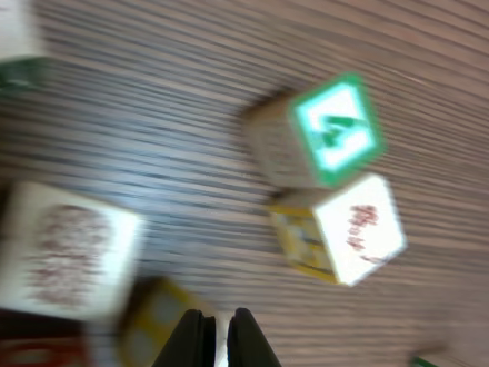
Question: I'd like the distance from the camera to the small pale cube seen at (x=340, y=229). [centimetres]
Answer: 12.1 cm.

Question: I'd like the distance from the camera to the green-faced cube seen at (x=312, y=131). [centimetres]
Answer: 11.3 cm.

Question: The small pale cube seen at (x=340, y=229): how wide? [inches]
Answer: 1.7 in.

